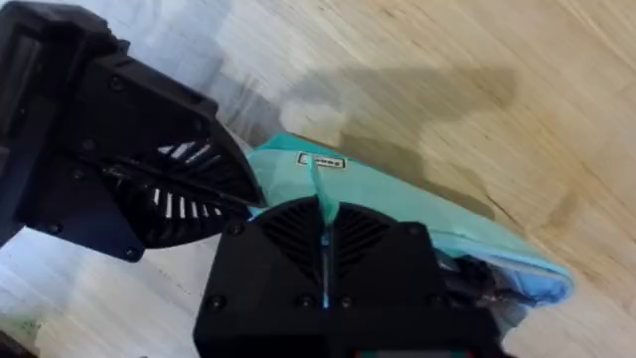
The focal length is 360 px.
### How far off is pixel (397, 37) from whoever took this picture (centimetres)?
Around 27 centimetres.

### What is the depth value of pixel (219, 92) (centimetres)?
Estimated at 29 centimetres.

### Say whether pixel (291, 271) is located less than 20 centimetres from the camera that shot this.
yes

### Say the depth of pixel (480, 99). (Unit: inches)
Maybe 11 inches.

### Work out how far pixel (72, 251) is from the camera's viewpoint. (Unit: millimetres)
That's 319 millimetres.

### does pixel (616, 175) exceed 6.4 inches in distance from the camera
yes

